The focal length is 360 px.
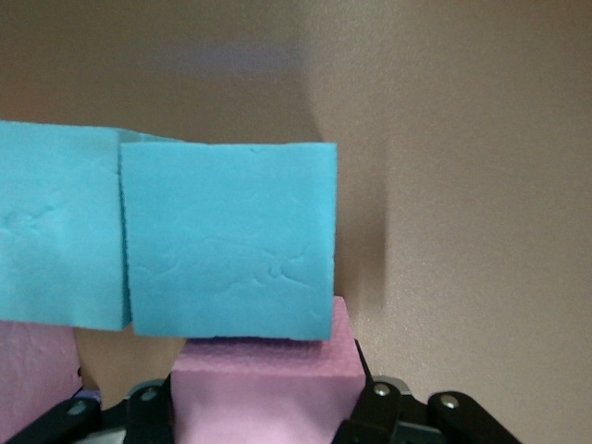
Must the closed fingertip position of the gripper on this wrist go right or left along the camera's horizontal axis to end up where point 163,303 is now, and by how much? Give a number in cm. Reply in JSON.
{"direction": "left", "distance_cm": 3.0}

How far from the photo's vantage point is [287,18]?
0.490 feet

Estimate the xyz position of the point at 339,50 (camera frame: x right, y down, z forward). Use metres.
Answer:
(0.018, -0.073, 0.151)

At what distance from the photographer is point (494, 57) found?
0.490 ft

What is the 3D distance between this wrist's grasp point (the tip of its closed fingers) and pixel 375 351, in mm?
49

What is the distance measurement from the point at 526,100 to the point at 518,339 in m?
0.11

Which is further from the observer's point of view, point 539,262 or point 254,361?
point 539,262

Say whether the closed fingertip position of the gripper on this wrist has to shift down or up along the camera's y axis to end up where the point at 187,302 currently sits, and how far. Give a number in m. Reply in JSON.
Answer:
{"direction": "up", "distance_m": 0.036}

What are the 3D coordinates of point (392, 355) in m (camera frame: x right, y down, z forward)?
(0.046, 0.064, 0.173)

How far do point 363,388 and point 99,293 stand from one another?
0.09 meters

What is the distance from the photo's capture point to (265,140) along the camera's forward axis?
158 millimetres

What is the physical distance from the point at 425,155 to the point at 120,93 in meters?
0.14

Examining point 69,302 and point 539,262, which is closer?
point 69,302

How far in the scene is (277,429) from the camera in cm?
11.3

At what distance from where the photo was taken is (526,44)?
0.485ft

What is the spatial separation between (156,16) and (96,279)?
0.11 meters

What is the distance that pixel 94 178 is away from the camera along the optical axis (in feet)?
0.34

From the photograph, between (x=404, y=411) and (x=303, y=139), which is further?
(x=303, y=139)

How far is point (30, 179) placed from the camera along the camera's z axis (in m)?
0.10

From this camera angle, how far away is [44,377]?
0.15m

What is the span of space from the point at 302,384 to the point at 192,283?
0.04 m

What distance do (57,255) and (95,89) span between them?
87 millimetres

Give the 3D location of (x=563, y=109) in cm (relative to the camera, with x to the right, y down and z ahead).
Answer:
(11.4, -4.9, 15.2)

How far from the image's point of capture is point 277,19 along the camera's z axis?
15.0 cm

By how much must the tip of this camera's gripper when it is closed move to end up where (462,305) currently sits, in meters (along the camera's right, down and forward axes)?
(0.088, -0.021, 0.003)
